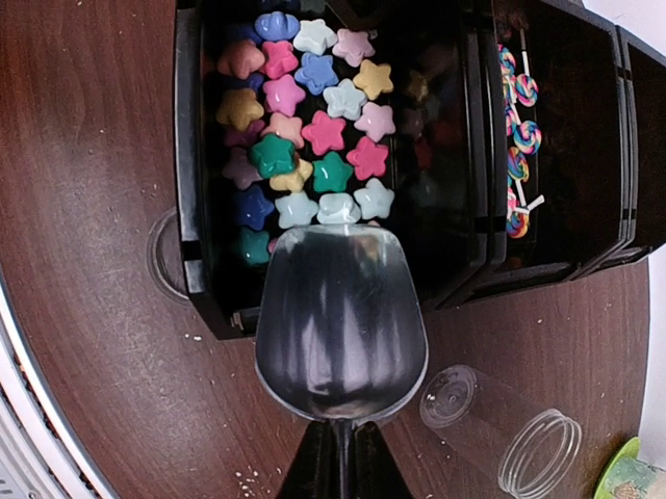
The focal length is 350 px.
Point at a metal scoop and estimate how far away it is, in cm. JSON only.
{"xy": [343, 345], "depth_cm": 11.0}
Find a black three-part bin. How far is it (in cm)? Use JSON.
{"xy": [597, 168], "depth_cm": 18.1}
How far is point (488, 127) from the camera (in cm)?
13.0
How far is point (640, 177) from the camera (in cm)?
23.4
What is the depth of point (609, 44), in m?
0.148
